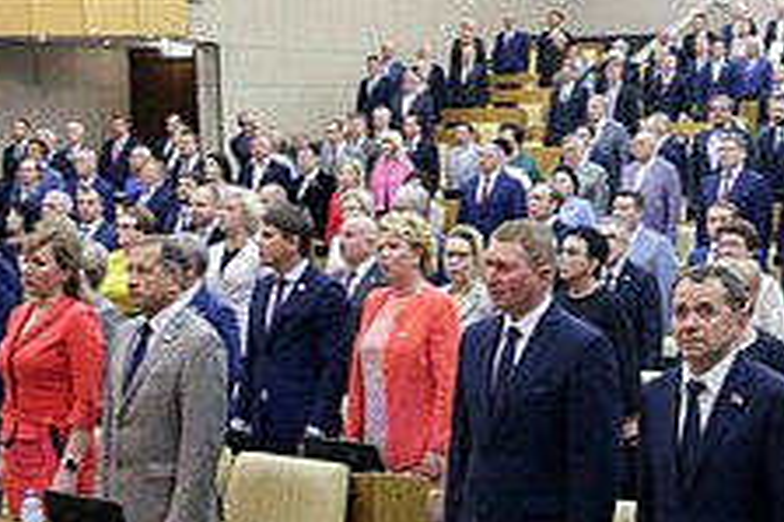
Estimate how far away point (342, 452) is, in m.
5.047
